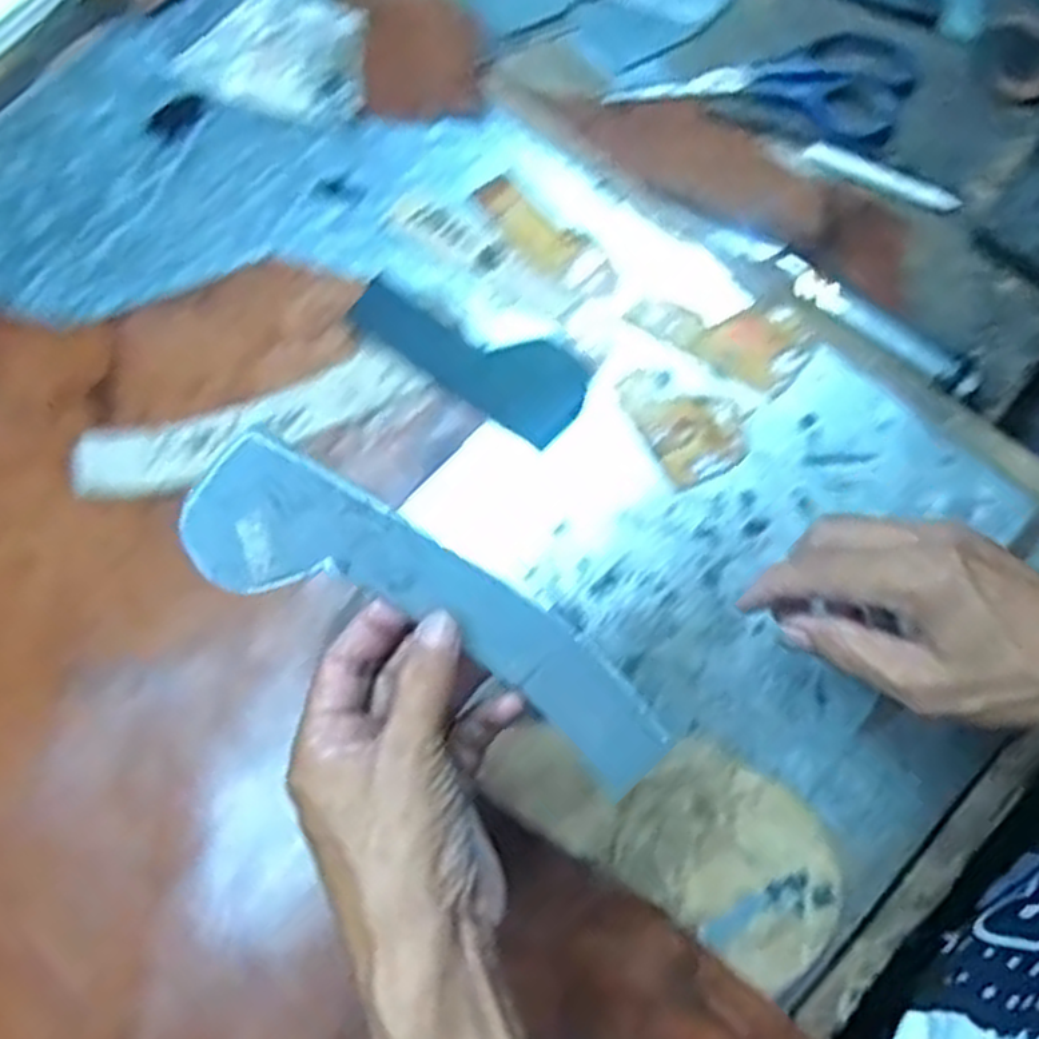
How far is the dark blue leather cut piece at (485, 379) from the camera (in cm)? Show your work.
Edge pixels: (370, 283), (577, 415)
True size ~ 13.0 cm
Apparent size = sqrt((577 - 370)**2 + (415 - 283)**2) = 246 px
Focal length ~ 1070 px
Distance = focal length * true size / apparent size = 1070 * 13.0 / 246 = 56.5 cm
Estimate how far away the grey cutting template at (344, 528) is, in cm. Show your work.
Edge pixels: (201, 486), (664, 756)
True size ~ 20.4 cm
Apparent size = sqrt((664 - 201)**2 + (756 - 486)**2) = 536 px
Distance = focal length * true size / apparent size = 1070 * 20.4 / 536 = 40.7 cm
